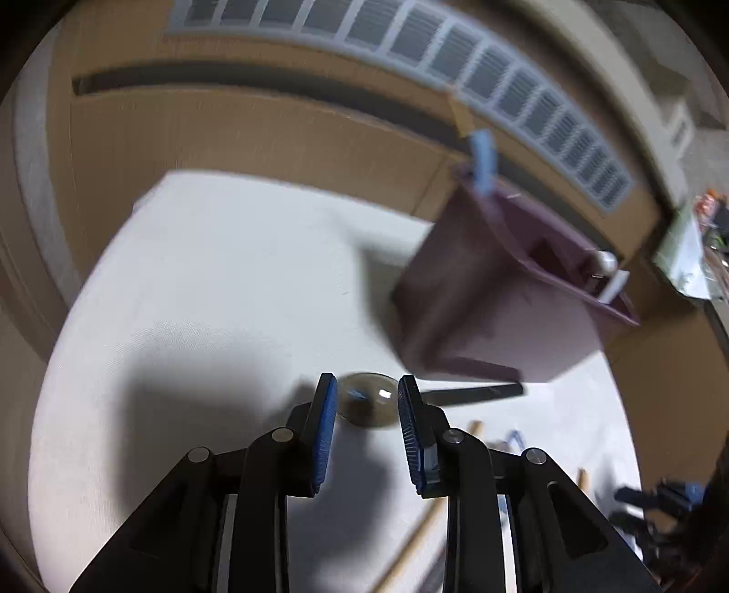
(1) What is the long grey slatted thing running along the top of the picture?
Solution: It is a vent grille.
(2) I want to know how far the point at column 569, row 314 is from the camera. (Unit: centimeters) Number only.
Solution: 12.8
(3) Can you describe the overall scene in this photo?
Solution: A black two-fingered gripper reaches over a white surface where a purple container stands among some utensils and sticks. Behind it are brown panels and a grey slatted vent. Part of another dark mechanical device shows at the lower right.
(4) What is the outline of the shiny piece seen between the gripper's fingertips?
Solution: Rounded, oval
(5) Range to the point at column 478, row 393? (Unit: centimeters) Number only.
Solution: 18.5
